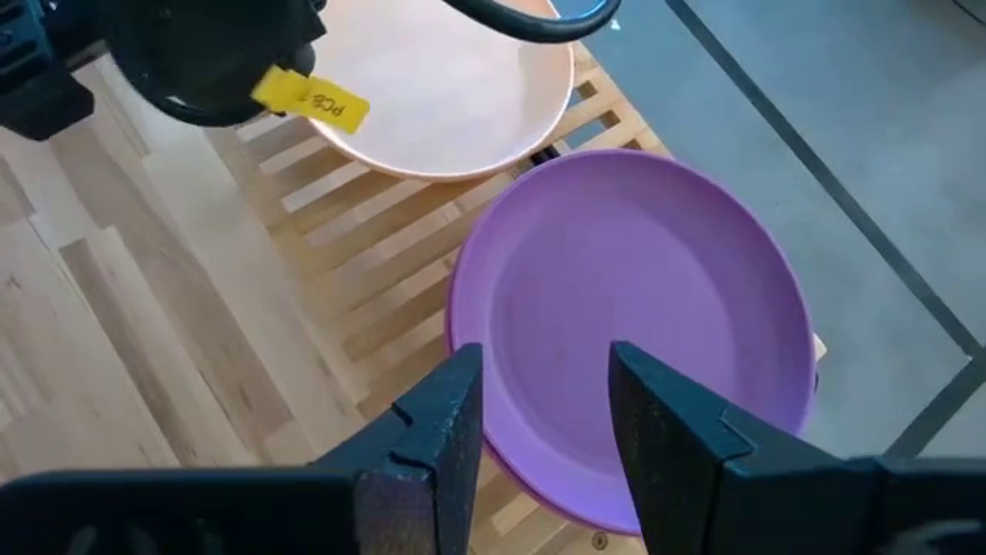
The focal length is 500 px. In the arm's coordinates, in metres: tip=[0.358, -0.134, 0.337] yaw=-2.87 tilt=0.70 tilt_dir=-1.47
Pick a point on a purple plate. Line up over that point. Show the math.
Purple plate: pixel (618, 252)
Spot straight below the gripper: (455, 427)
Offset right in the picture: about 0.077 m
Offset up in the picture: about 0.089 m
Picture right, in the arm's axes = (cos(yaw), sin(yaw)) = (cos(-2.87), sin(-2.87)) = (-0.963, -0.268)
Picture up, in the arm's axes = (-sin(yaw), cos(yaw)) = (0.268, -0.963)
Move = offset right * picture right + offset up * picture up = 0.077 * (-0.963, -0.268) + 0.089 * (0.268, -0.963) = (-0.050, -0.106) m
Goal = tip + move = (0.358, -0.134) + (-0.050, -0.106) = (0.308, -0.240) m
Length of the move = sqrt((-0.050)^2 + (-0.106)^2) = 0.117 m
Lined up to begin with (within 0.02 m)? 0.117 >= 0.02, so no
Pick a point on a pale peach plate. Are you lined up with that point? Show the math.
Pale peach plate: pixel (464, 87)
Spot straight below the gripper: (455, 427)
Offset right in the picture: about -0.013 m
Offset up in the picture: about 0.211 m
Picture right, in the arm's axes = (cos(yaw), sin(yaw)) = (cos(-2.87), sin(-2.87)) = (-0.963, -0.268)
Picture up, in the arm's axes = (-sin(yaw), cos(yaw)) = (0.268, -0.963)
Move = offset right * picture right + offset up * picture up = -0.013 * (-0.963, -0.268) + 0.211 * (0.268, -0.963) = (0.069, -0.200) m
Goal = tip + move = (0.358, -0.134) + (0.069, -0.200) = (0.427, -0.334) m
Length of the move = sqrt(0.069^2 + (-0.200)^2) = 0.212 m
Lined up (within 0.02 m)? 0.212 >= 0.02, so no
